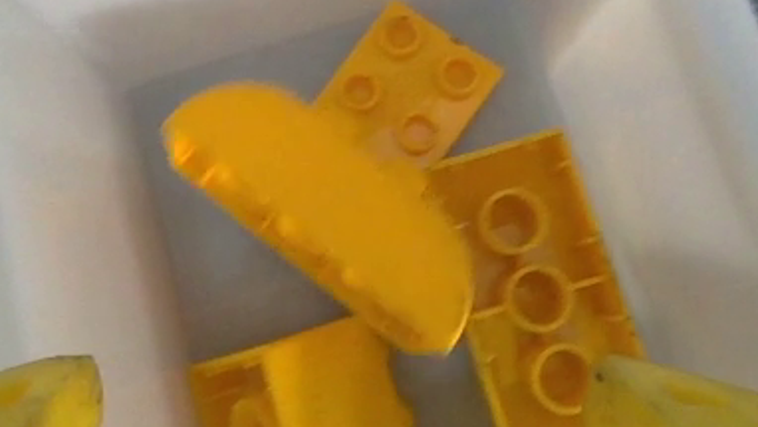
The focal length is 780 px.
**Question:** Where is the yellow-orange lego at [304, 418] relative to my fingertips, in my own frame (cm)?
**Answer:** Left by 0.7 centimeters, down by 4.4 centimeters, forward by 3.6 centimeters.

